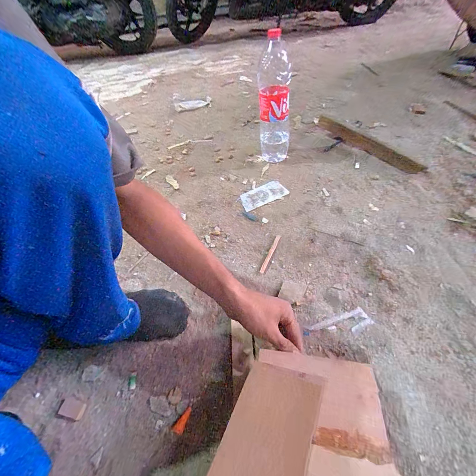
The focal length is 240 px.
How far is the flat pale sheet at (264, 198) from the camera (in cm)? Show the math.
Edges: (242, 206), (285, 188)
Real span ≈ 13.3 cm
Apparent span = √((285 - 242)² + (206 - 188)²) = 47 px
Depth = focal length × real span / apparent span = 240 × 13.3 / 47 = 67.9 cm
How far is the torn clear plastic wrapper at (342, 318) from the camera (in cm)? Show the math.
Edges: (304, 332), (363, 310)
Real span ≈ 11.2 cm
Apparent span = √((363 - 304)² + (332 - 310)²) = 63 px
Depth = focal length × real span / apparent span = 240 × 11.2 / 63 = 42.7 cm
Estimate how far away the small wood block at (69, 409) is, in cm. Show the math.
Edges: (60, 404), (83, 414)
Real span ≈ 3.9 cm
Apparent span = √((83 - 60)² + (414 - 404)²) = 25 px
Depth = focal length × real span / apparent span = 240 × 3.9 / 25 = 37.4 cm
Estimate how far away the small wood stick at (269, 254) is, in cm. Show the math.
Edges: (279, 235), (261, 273)
Real span ≈ 9.5 cm
Apparent span = √((279 - 261)² + (273 - 235)²) = 42 px
Depth = focal length × real span / apparent span = 240 × 9.5 / 42 = 54.3 cm
